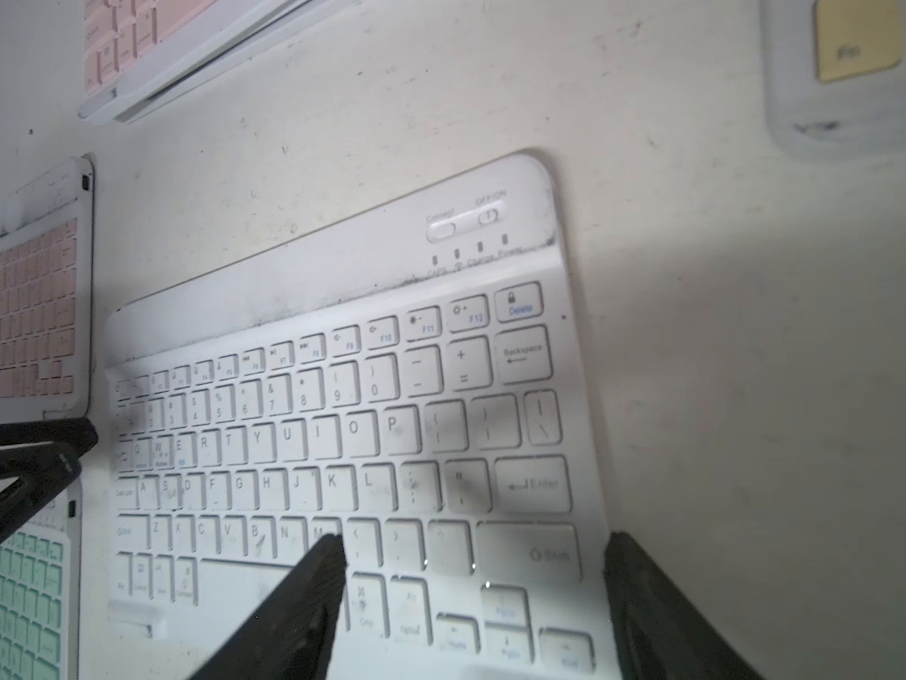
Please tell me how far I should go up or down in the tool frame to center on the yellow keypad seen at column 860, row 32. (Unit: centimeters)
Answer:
Up by 11 centimeters.
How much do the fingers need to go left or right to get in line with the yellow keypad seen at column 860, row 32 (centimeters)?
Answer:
Right by 9 centimeters.
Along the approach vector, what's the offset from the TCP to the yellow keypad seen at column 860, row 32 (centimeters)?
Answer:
4 centimeters.
